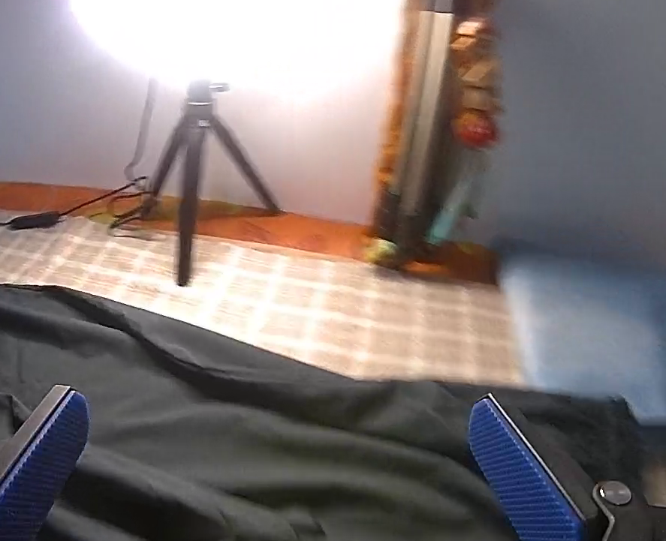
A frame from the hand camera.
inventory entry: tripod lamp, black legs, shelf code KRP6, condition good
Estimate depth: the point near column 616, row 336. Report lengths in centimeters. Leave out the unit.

38.4

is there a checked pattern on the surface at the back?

yes, the pale surface there has a checked pattern.

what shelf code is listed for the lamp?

the shelf code listed is KRP6.

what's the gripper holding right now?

nothing, its jaws are open

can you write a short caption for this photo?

a gripper's view over rumpled dark fabric, with a bright light glowing against the wall.

